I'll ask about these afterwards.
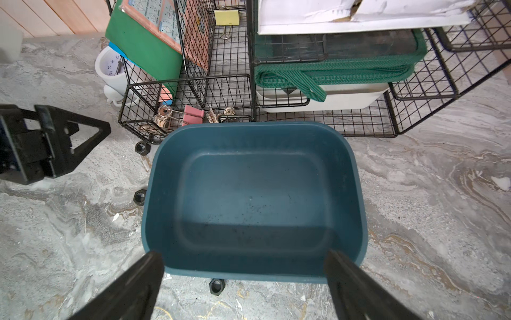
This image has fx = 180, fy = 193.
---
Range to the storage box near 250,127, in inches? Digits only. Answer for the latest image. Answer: 9.4
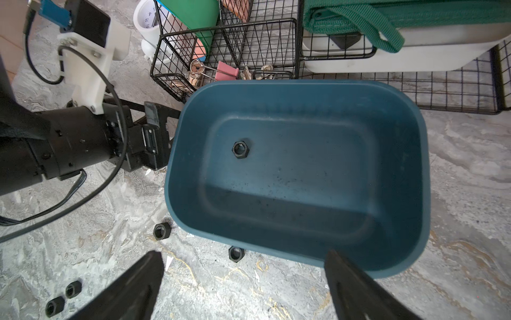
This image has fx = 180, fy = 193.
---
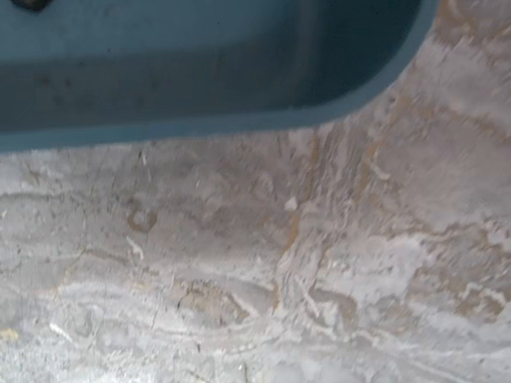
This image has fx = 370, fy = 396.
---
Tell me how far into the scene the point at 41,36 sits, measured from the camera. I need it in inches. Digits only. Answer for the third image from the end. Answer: 19.3
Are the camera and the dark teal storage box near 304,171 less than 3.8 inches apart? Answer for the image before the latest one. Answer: No.
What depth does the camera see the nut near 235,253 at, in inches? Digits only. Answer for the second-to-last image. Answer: 9.1
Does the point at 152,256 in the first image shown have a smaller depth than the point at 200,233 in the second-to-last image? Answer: Yes.
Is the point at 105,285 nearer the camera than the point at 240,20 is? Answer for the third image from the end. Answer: Yes.
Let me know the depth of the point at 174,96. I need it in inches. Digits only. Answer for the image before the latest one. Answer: 11.2
